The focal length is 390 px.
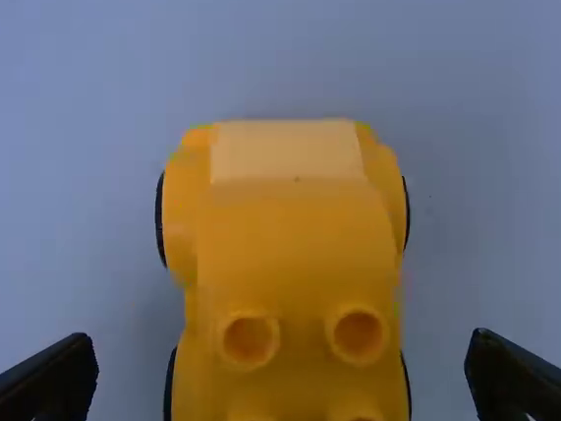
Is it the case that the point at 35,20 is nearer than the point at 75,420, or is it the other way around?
the point at 75,420

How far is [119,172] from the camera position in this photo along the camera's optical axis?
118mm

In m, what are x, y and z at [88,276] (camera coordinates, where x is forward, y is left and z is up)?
(0.118, 0.060, -0.021)

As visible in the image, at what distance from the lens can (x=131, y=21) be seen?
0.117m

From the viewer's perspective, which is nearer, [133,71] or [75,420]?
[75,420]

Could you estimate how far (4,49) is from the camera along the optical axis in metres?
0.115

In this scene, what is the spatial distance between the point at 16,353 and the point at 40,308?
0.016 meters

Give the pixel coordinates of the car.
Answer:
[301,257]

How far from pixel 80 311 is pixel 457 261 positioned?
0.122m

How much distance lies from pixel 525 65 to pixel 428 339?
0.313ft

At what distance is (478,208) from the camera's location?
126 millimetres

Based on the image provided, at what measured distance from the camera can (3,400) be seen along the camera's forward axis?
0.211 feet

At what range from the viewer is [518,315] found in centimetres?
12.9

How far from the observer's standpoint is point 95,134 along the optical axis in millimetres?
117

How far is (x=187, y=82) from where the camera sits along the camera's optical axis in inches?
4.67

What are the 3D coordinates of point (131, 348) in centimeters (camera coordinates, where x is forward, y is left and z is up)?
(12.0, 4.7, -4.4)

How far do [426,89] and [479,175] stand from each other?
3.3cm

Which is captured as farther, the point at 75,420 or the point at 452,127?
the point at 452,127
